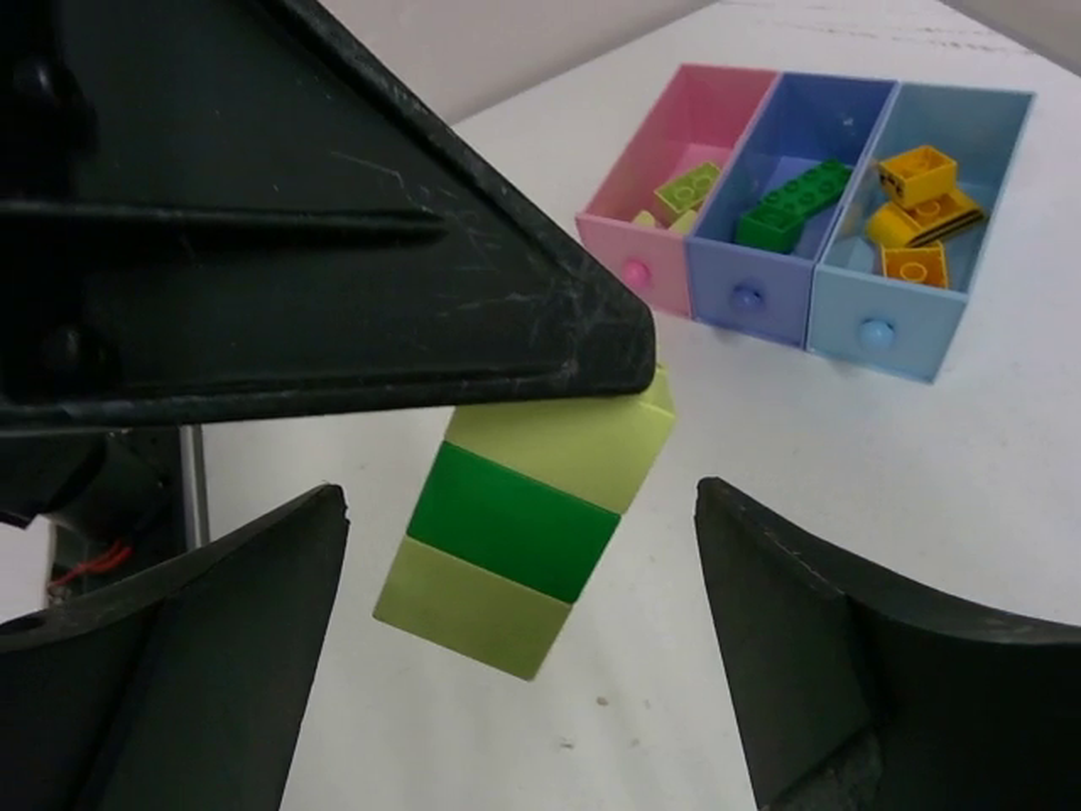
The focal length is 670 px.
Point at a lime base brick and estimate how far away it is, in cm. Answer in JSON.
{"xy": [436, 598], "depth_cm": 11.9}
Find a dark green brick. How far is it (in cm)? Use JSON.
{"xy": [490, 516], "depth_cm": 11.3}
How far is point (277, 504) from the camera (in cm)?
45.2
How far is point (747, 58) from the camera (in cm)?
58.1
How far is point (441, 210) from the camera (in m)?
0.092
